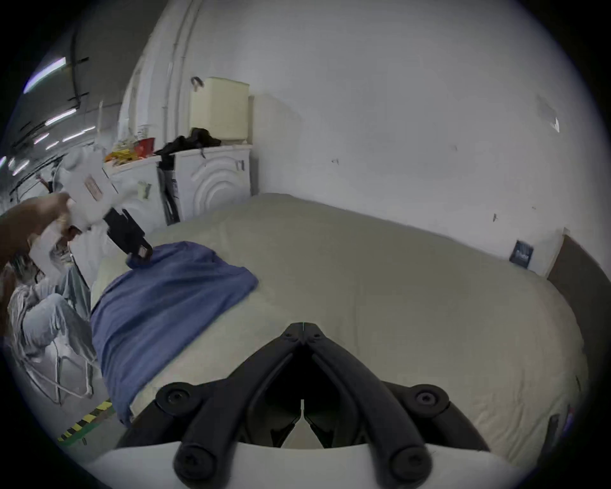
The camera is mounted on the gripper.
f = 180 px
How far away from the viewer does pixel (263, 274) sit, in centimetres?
About 43.5 centimetres.
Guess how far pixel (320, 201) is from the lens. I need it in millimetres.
It's about 1141 millimetres away.
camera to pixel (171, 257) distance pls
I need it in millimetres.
About 461 millimetres from the camera.
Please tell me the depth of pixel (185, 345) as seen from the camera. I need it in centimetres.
Close to 24.3 centimetres.
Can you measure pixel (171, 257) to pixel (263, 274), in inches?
I'd say 12.5 inches.
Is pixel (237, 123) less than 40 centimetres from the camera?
No
